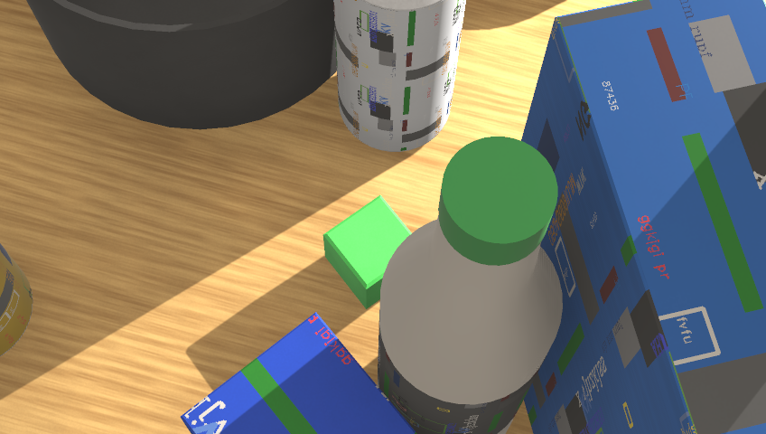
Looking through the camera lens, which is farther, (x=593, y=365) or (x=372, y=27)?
(x=372, y=27)

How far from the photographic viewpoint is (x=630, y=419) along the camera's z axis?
363 millimetres

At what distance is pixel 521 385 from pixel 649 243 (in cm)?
10.6

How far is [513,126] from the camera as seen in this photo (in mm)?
580

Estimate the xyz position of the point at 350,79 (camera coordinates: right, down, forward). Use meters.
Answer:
(-0.014, -0.058, 0.522)

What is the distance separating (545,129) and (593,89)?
5.0 cm

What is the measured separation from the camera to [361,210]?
1.740 feet

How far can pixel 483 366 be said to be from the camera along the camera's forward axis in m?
0.384

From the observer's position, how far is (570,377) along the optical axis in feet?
1.415

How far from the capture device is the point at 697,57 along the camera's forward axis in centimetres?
34.5

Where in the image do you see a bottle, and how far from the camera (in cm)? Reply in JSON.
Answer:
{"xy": [472, 295], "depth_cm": 35.2}

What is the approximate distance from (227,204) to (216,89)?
56 millimetres

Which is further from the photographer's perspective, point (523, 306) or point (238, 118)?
point (238, 118)

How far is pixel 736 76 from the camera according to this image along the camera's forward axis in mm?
343

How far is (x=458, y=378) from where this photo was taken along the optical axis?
390 millimetres

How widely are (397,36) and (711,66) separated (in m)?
0.156

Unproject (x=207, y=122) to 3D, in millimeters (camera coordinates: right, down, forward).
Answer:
(-81, -44, 571)

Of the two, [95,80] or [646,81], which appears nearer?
[646,81]
